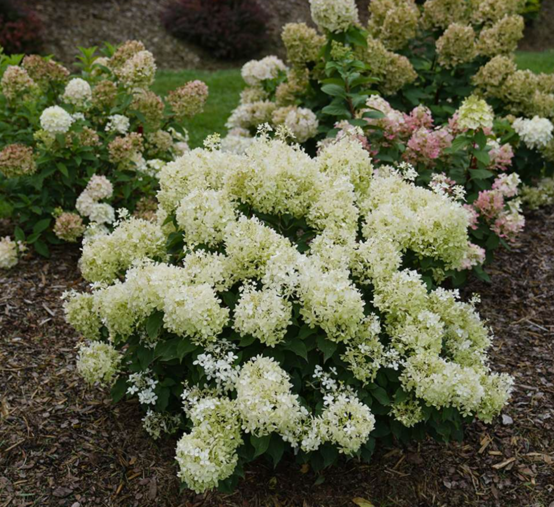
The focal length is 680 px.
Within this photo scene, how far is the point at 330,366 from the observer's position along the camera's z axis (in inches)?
116

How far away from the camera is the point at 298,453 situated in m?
3.03

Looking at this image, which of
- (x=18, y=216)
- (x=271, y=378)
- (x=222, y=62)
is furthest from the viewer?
(x=222, y=62)

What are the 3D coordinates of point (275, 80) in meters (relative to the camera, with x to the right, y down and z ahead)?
(-0.02, -1.67, 6.54)

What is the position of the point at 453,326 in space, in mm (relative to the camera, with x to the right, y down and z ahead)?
(886, 365, 3389)

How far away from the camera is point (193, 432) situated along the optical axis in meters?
2.79

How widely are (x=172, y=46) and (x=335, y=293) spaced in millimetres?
10131

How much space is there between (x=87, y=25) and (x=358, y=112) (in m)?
8.38

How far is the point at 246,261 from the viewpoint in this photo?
291 cm

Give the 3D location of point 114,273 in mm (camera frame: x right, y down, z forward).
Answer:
(-826, 103, 3443)

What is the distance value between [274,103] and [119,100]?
1.55 metres

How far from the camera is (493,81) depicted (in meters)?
5.62

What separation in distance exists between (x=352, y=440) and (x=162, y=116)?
3.49 m

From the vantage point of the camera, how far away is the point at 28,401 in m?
3.63

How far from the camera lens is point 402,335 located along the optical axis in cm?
298

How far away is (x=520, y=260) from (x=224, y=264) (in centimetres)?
298

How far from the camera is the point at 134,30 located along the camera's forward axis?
39.1ft

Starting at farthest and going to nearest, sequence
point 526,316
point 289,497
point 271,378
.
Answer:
1. point 526,316
2. point 289,497
3. point 271,378

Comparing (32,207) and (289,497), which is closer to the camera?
(289,497)

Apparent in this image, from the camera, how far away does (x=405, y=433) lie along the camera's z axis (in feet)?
10.4

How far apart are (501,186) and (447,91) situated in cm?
173

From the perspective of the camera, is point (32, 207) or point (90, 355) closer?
point (90, 355)

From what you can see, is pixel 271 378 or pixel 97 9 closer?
pixel 271 378
